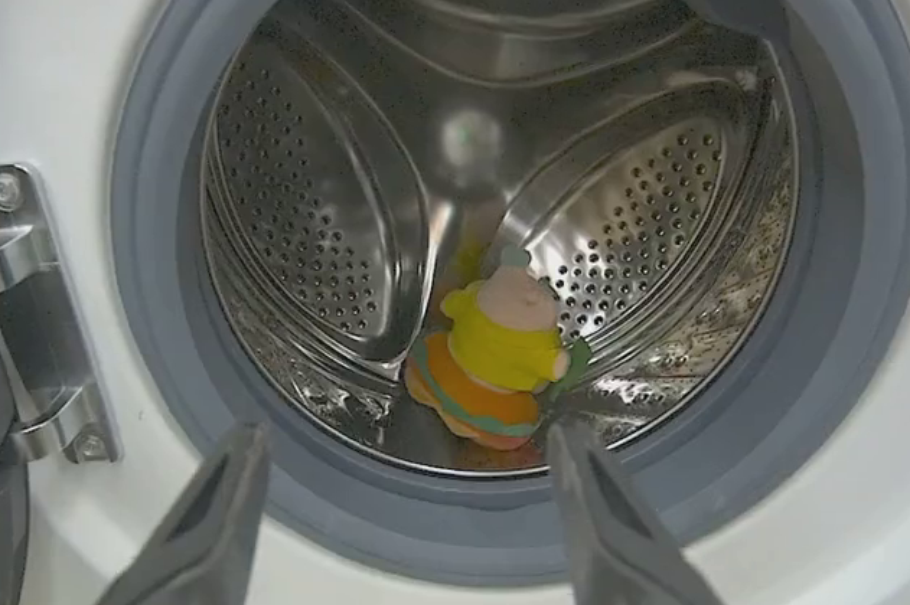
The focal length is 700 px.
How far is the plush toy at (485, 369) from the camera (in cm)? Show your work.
Real size ≈ 15.4 cm
Edge pixels: (446, 425), (545, 287)
Size in pixels = √((545 − 446)² + (425 − 287)²) = 170 px
Distance from the camera = focal length × real size / size in pixels = 700 × 15.4 / 170 = 63.4 cm
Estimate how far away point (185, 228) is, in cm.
30.2
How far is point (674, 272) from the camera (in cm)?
68.3
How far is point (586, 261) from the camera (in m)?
0.691
